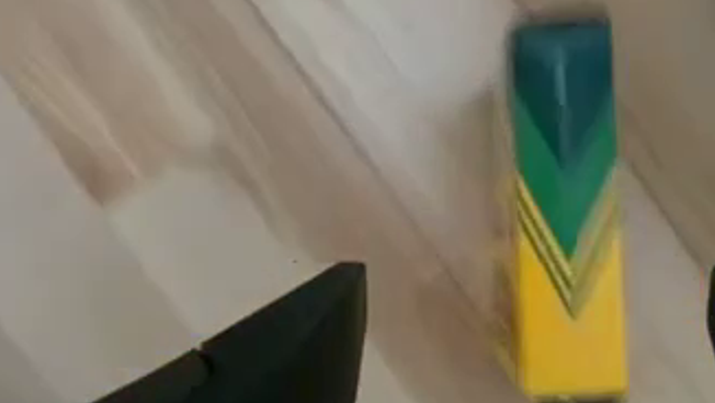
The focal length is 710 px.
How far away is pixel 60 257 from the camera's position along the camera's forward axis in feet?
0.782

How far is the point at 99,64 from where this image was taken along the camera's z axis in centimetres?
24.2

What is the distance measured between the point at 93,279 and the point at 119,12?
0.283 feet

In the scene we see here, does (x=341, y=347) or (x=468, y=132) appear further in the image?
(x=468, y=132)

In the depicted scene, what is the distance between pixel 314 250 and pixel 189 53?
0.252ft

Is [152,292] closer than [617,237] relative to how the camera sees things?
No

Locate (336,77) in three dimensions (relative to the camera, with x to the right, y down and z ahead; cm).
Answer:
(-0.6, -4.2, 24.5)

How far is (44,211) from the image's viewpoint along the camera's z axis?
0.239m

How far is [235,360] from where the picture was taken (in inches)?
3.00

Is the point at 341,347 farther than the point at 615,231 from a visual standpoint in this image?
No

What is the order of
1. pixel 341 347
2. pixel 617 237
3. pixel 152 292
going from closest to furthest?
pixel 341 347
pixel 617 237
pixel 152 292

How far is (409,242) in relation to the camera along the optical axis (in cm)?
24.2

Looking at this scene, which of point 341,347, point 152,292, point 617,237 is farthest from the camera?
point 152,292

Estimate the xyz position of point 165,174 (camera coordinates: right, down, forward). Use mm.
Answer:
(-60, -9, 241)

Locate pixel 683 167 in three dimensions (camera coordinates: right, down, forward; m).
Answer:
(0.120, -0.012, 0.248)

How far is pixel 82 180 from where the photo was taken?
240 mm

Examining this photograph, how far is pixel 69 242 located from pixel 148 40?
0.069 meters

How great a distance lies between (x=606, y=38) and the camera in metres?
0.168

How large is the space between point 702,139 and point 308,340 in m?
0.217

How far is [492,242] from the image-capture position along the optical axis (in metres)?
0.244

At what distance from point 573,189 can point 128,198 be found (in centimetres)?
14.4

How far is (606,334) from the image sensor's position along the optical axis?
6.46 inches

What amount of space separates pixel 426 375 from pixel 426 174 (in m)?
0.068
